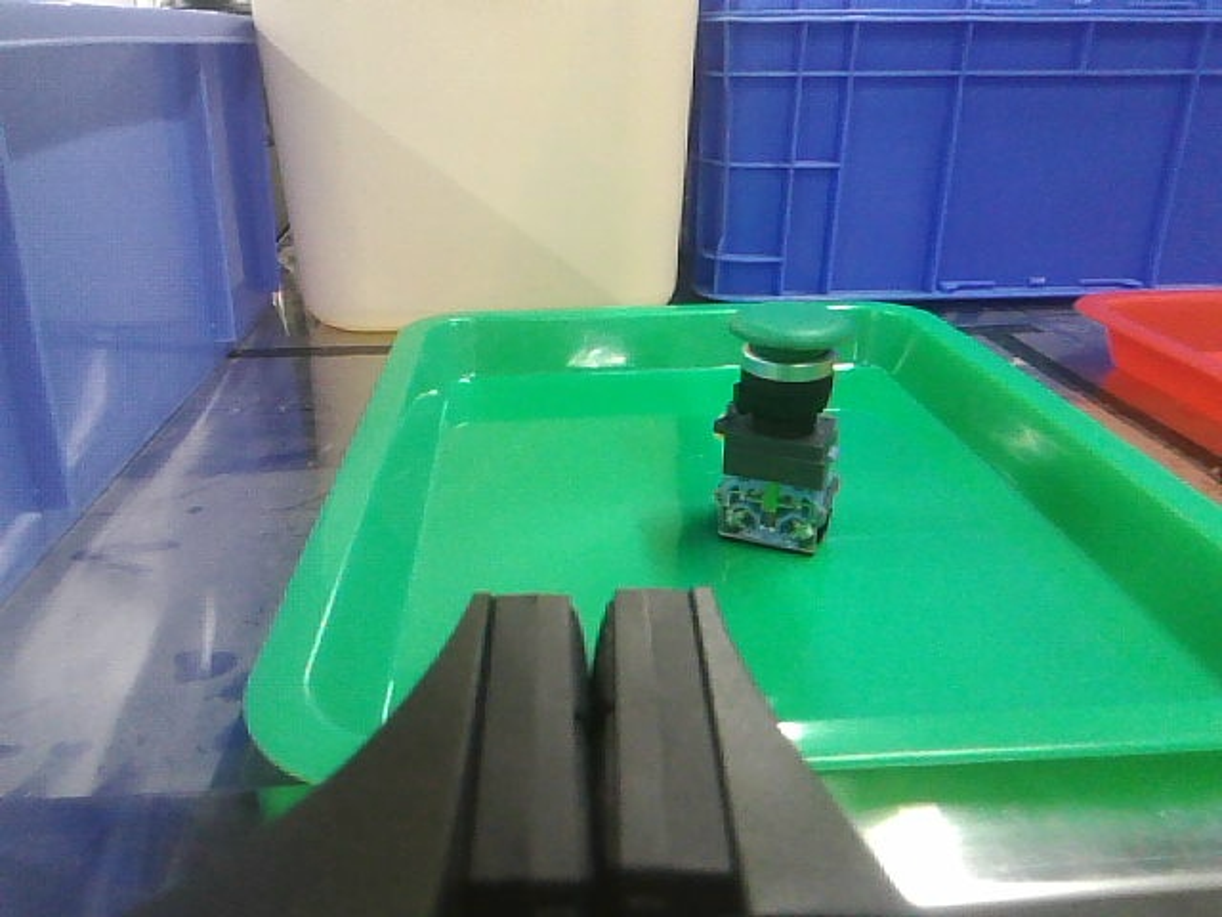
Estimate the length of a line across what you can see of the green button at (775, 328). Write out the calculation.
Physical size ≈ 3.5 cm
Edge pixels: (732, 328), (852, 328)
Size in the image = 852 - 732 = 120 px
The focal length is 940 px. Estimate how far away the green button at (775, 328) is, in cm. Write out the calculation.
Depth = focal length * physical size / size in the image = 940 * 3.5 / 120 = 27.4 cm
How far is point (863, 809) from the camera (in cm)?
19.1
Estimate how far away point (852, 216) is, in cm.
55.6
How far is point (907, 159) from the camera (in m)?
0.545
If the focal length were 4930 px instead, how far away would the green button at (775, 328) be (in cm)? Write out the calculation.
Depth = focal length * physical size / size in the image = 4930 * 3.5 / 120 = 143.8 cm
